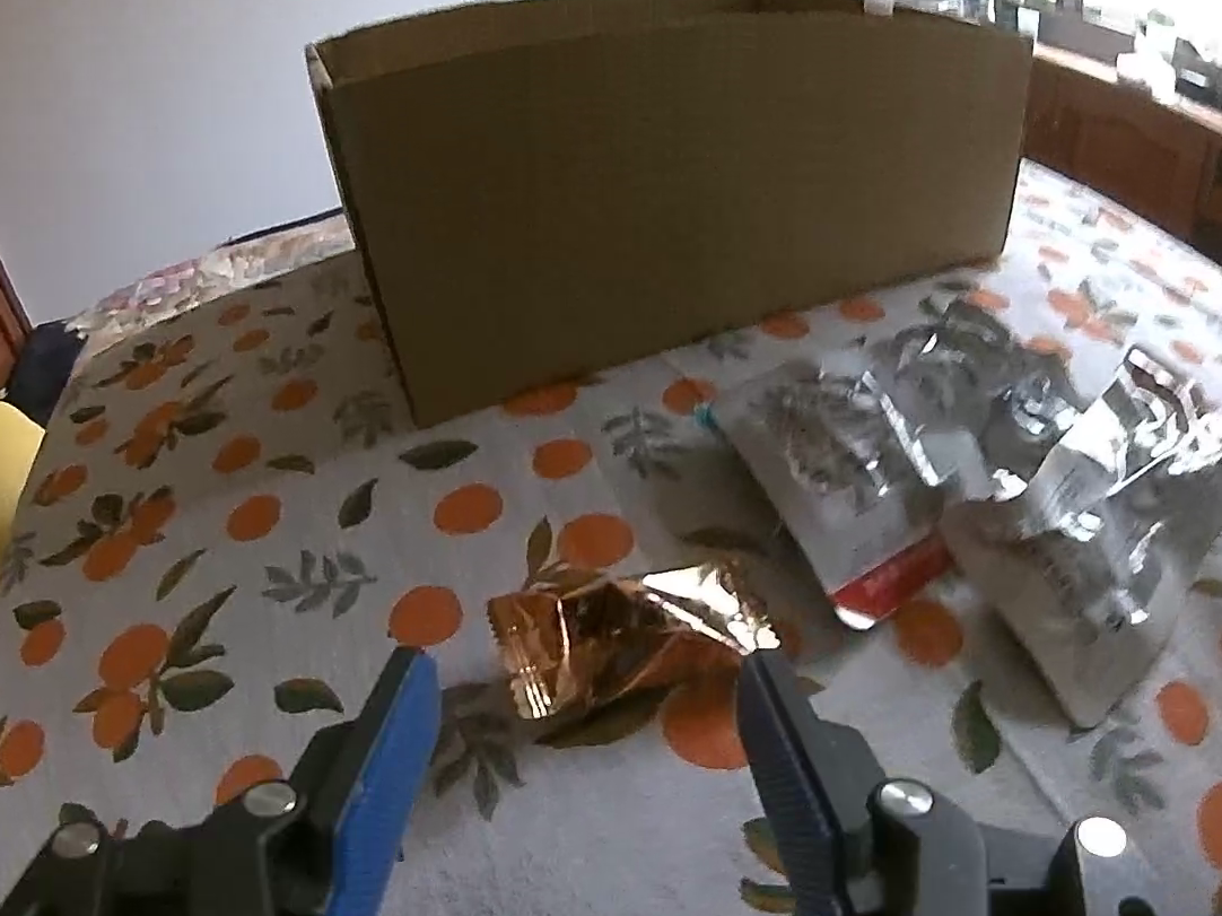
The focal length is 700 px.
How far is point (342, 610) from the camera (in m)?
0.184
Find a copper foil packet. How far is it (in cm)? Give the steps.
Location: (581, 646)
Endpoints: (617, 576), (651, 689)
Apparent size = sqrt((651 - 617)^2 + (689 - 576)^2) = 118 px
Actual size ≈ 2.7 cm
Depth = focal length * actual size / apparent size = 700 * 2.7 / 118 = 16.0 cm
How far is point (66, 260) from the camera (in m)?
1.519
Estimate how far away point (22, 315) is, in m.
0.806
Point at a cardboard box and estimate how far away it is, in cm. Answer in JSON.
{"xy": [581, 182], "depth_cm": 19.9}
